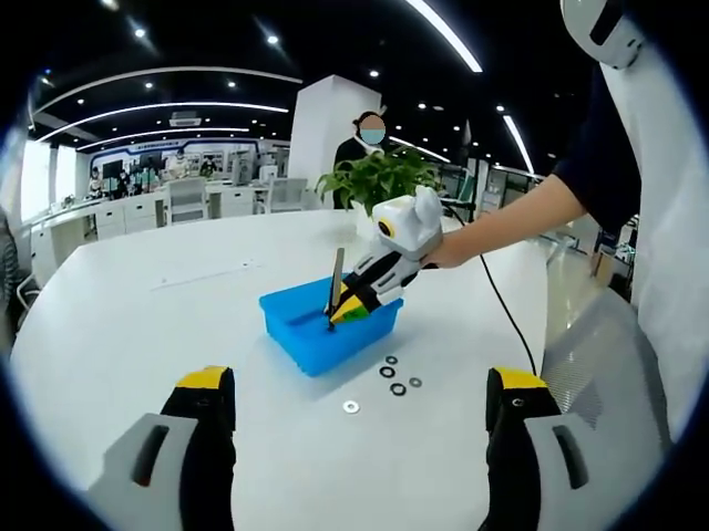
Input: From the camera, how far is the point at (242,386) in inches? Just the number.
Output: 8.1
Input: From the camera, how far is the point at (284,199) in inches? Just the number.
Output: 104.5
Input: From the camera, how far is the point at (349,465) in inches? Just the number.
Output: 5.7
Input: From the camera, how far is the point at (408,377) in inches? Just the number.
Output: 10.1
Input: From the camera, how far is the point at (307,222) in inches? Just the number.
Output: 38.4
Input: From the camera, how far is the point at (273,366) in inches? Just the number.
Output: 9.6
